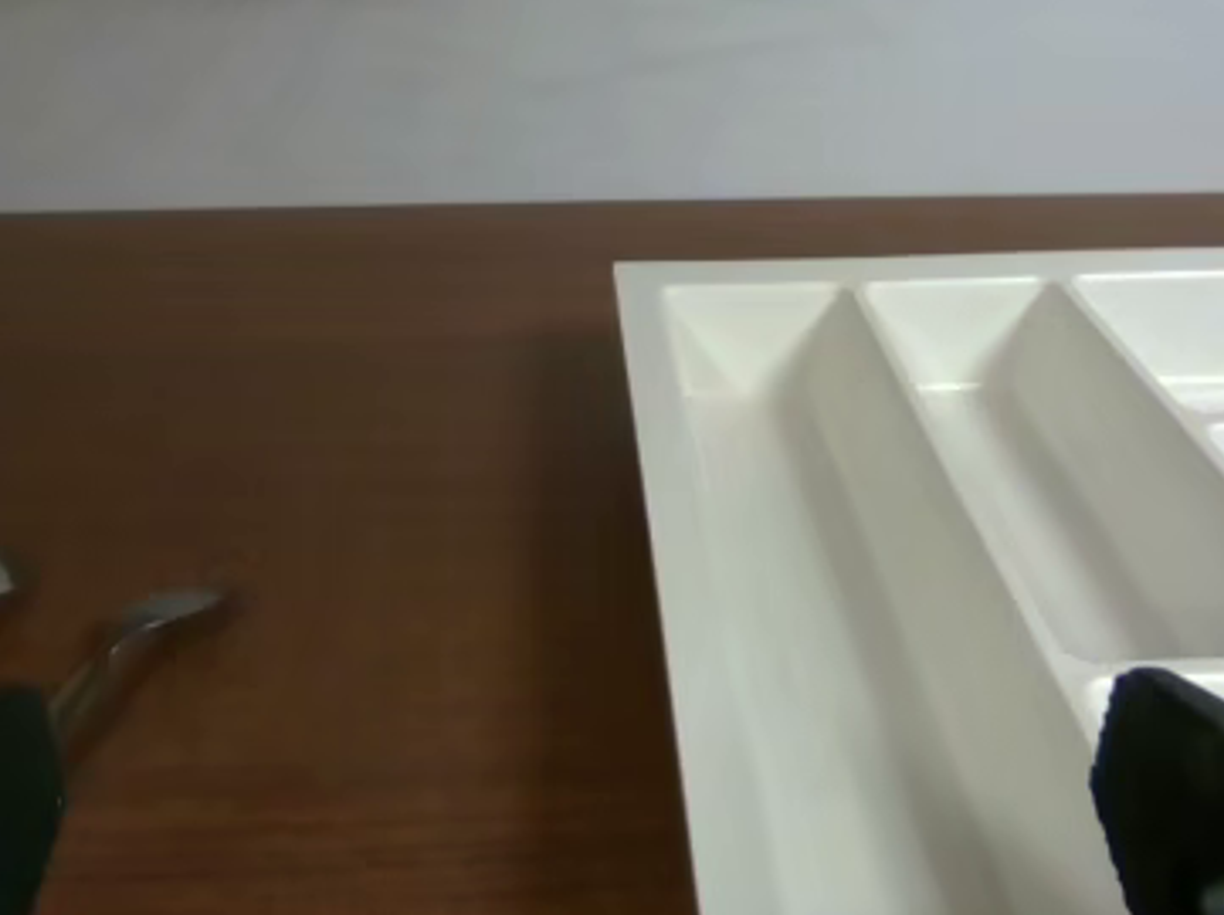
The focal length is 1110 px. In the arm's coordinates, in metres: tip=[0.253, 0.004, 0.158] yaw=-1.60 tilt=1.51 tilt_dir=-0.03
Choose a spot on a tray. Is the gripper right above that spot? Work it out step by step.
Tray: pixel (934, 567)
Spot straight below the gripper: below the image
Offset right in the image ≈ 0.103 m
Offset up in the image ≈ 0.184 m
Image right, in the arm's axes = (cos(yaw), sin(yaw)) = (cos(-1.60), sin(-1.60)) = (-0.029, -1.000)
Image up, in the arm's axes = (-sin(yaw), cos(yaw)) = (1.000, -0.029)
Move = offset right × image right + offset up × image up = 0.103 × (-0.029, -1.000) + 0.184 × (1.000, -0.029) = (0.181, -0.108) m
New position = tip + move = (0.253, 0.004) + (0.181, -0.108) = (0.434, -0.104) m
Length of the move = √(0.181² + (-0.108)²) = 0.211 m
Lined up (within 0.02 m)? 0.211 ≥ 0.02, so no
